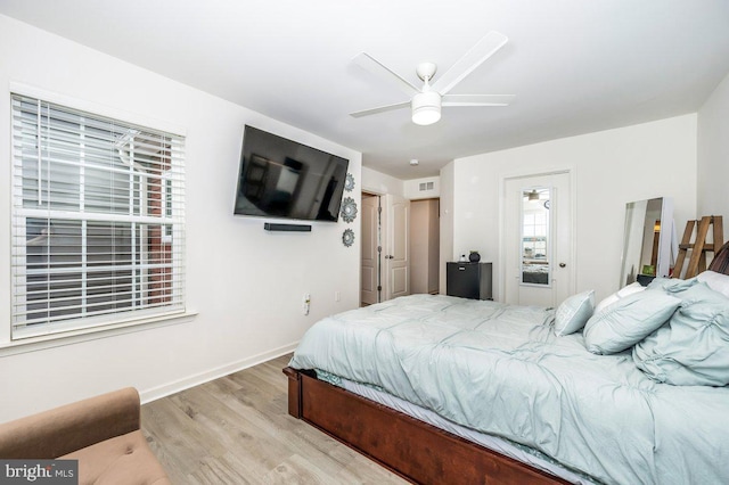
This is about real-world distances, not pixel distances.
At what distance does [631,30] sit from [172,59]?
3049mm

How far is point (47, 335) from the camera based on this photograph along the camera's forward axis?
1.96m

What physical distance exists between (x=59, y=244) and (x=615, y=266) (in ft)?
16.7

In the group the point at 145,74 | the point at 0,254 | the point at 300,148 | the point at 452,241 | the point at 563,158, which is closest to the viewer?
the point at 0,254

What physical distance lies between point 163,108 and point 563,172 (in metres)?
4.32

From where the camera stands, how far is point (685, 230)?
2846mm

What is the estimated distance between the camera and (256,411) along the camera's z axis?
225 cm

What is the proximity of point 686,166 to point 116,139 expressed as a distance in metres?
5.16

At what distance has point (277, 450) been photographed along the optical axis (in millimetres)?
1844

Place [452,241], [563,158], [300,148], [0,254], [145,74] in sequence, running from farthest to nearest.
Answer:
[452,241] > [563,158] > [300,148] > [145,74] > [0,254]

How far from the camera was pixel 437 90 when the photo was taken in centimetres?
201

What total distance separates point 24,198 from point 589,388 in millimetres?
3198

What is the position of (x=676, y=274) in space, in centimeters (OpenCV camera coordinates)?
(271, 28, 266)

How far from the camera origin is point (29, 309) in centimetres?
195

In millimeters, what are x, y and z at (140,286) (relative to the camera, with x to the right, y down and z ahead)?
(-1757, 344, 2396)

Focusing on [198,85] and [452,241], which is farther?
[452,241]

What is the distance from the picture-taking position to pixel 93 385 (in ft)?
7.08

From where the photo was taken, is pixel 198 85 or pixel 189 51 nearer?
pixel 189 51

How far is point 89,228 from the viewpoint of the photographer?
2135 millimetres

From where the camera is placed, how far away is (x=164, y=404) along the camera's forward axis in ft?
7.69

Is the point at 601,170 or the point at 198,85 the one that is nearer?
the point at 198,85

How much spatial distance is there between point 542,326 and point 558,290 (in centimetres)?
223

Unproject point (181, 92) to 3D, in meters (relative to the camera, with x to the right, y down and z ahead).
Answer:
(-1.54, -1.26, 2.57)
